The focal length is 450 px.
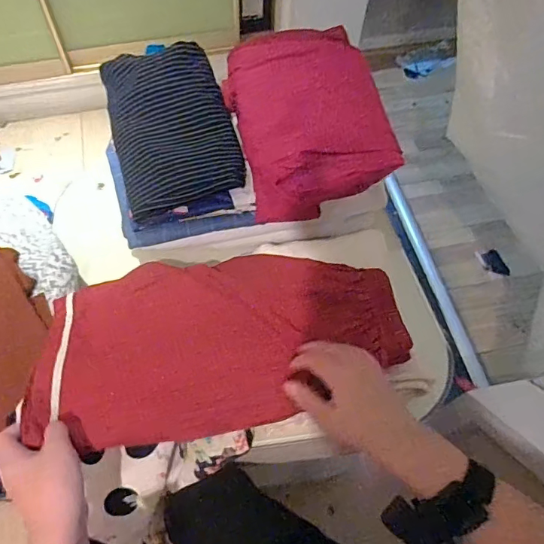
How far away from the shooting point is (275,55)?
636mm

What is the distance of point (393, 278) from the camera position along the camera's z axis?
0.68 metres

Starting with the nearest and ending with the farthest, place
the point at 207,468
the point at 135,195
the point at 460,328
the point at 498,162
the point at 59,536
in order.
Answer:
the point at 59,536 → the point at 207,468 → the point at 135,195 → the point at 498,162 → the point at 460,328

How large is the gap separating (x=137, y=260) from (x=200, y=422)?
0.30 metres

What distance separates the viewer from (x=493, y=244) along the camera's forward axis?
4.301ft

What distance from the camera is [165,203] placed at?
61.2 cm

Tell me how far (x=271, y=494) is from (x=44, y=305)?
1.330 ft

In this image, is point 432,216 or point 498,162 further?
point 432,216

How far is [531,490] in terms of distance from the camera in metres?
0.68

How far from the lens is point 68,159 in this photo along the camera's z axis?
5.002 ft

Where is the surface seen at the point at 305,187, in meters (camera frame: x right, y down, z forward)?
(0.043, -0.108, 0.597)

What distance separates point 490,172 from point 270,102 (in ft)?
1.42

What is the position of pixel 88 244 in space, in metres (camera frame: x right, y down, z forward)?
(-0.291, -0.042, 0.704)

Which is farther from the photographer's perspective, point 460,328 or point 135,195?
point 460,328

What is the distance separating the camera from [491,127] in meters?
0.78

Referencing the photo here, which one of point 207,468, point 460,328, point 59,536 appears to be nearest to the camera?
point 59,536

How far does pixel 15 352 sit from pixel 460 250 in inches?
48.76

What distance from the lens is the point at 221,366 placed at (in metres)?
0.54

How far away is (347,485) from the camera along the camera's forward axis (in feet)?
1.93

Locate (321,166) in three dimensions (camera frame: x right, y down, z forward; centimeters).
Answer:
(6.3, -13.5, 60.0)

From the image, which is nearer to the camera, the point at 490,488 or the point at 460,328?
the point at 490,488

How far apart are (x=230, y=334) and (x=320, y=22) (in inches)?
46.06

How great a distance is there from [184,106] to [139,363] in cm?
34.3
